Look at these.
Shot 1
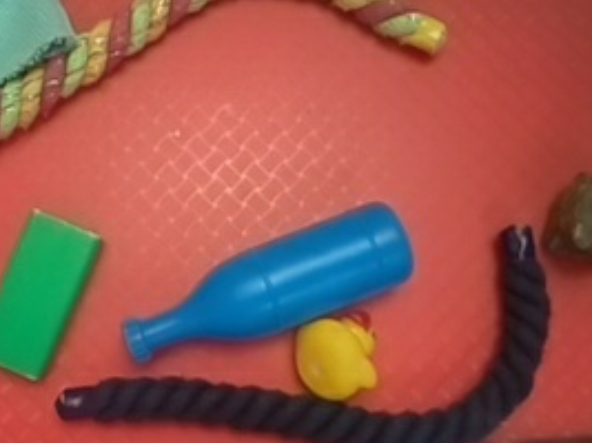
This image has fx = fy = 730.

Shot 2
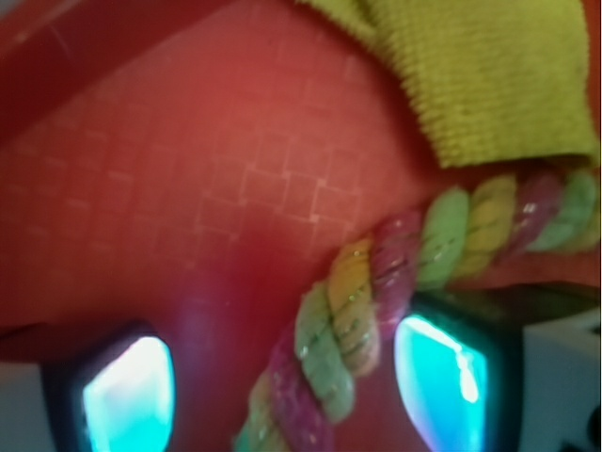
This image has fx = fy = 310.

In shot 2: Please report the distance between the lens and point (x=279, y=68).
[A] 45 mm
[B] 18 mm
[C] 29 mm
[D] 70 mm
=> [D] 70 mm
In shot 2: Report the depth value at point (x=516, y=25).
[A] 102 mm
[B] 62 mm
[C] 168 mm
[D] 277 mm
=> [B] 62 mm
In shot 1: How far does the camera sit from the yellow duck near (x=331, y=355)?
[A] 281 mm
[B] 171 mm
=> [A] 281 mm
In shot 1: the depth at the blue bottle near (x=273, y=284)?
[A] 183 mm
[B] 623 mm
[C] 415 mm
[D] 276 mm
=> [D] 276 mm
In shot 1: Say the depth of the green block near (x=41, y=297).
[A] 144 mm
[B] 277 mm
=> [B] 277 mm
